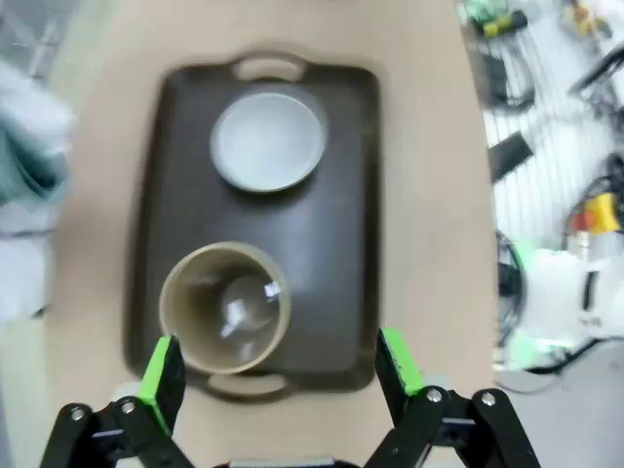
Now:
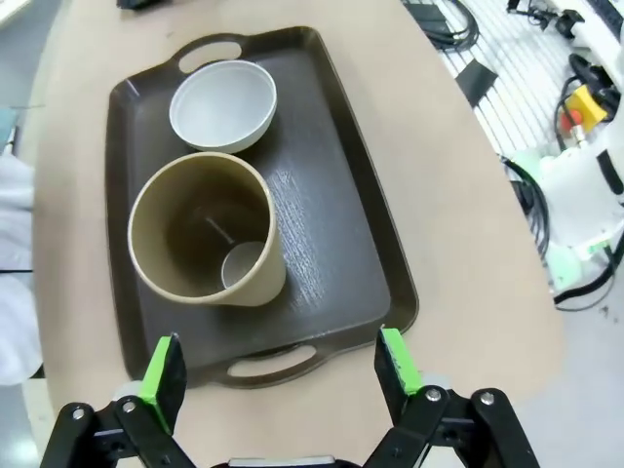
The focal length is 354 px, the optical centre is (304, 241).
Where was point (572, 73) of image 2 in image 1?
[605, 172]
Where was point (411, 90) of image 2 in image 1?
[445, 169]
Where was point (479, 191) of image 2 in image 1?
[467, 286]
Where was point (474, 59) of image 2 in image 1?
[518, 131]
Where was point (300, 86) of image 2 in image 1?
[343, 133]
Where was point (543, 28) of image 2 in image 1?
[596, 117]
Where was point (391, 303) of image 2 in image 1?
[355, 362]
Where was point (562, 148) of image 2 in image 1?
[563, 246]
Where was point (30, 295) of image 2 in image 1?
[43, 254]
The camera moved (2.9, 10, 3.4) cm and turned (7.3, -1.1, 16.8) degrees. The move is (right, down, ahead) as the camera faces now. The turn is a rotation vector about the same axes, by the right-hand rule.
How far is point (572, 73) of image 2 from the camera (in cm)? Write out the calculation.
Same point in image 1: (605, 172)
Lens distortion: too large to triangulate
Depth ≈ 57.0 cm
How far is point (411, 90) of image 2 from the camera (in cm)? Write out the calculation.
Same point in image 1: (445, 169)
Lens distortion: too large to triangulate
Depth ≈ 40.0 cm
